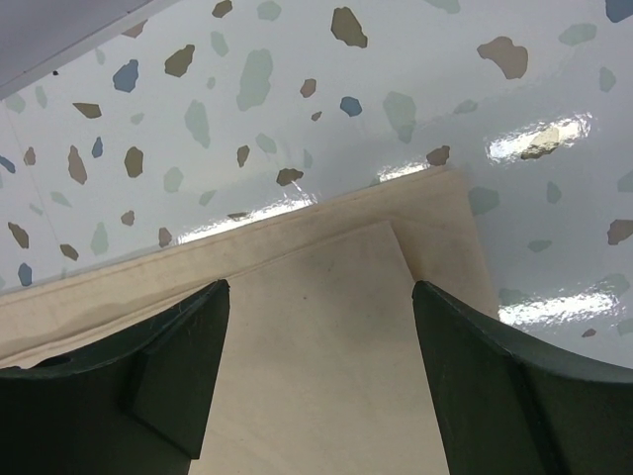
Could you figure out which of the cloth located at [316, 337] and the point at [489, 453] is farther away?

The cloth located at [316, 337]

